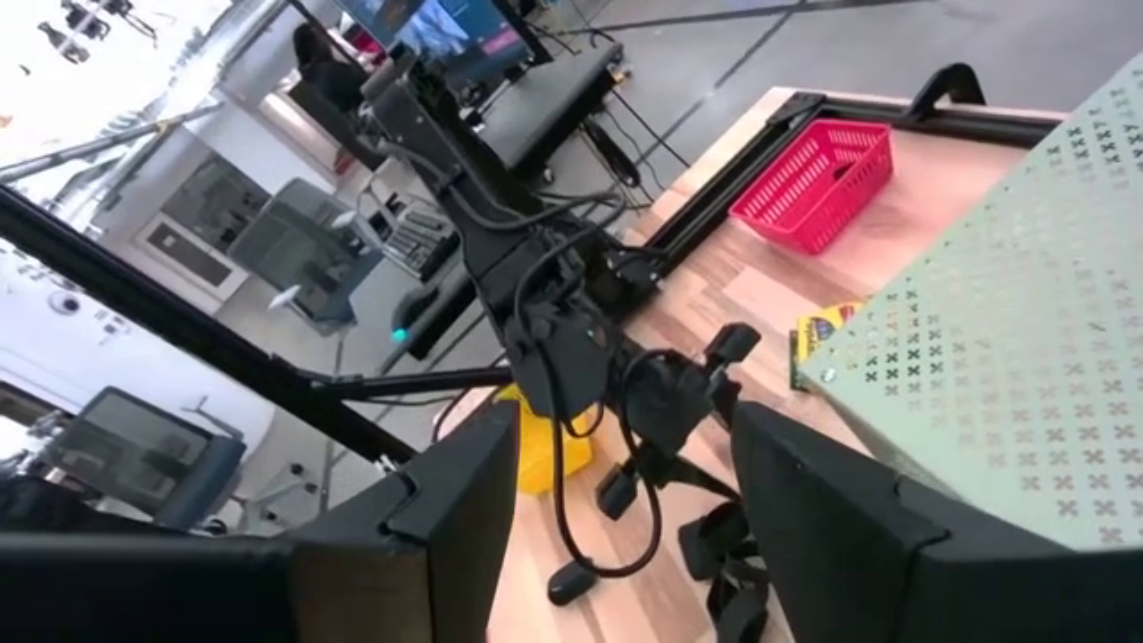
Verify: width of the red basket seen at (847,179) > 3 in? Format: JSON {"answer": true}
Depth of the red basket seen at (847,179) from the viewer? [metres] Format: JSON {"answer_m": 0.588}
